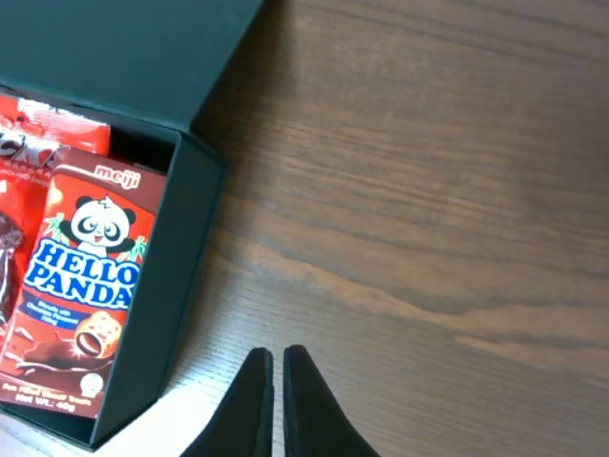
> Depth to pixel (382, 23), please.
I'd say 29.0 centimeters.
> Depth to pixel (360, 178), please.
I'd say 28.5 centimeters.
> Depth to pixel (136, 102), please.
I'd say 22.0 centimeters.
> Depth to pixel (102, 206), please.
I'd say 21.5 centimeters.
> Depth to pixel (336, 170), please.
I'd say 28.7 centimeters.
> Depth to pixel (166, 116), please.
I'd say 21.5 centimeters.
